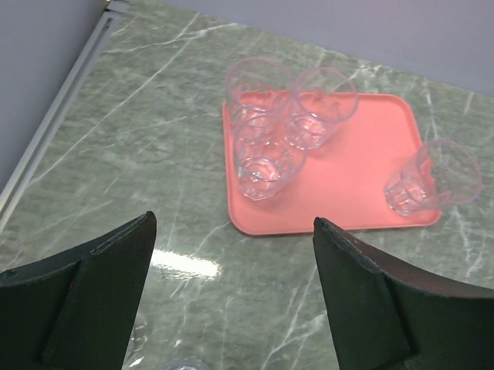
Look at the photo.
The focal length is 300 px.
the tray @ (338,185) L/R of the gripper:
Right
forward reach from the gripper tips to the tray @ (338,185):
19.6 centimeters
